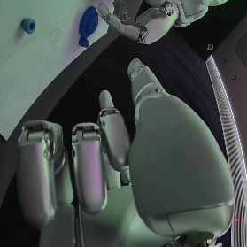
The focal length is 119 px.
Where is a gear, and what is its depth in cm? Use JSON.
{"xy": [90, 22], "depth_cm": 21.9}
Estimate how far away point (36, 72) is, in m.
0.16
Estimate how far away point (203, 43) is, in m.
2.55
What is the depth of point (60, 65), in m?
0.22
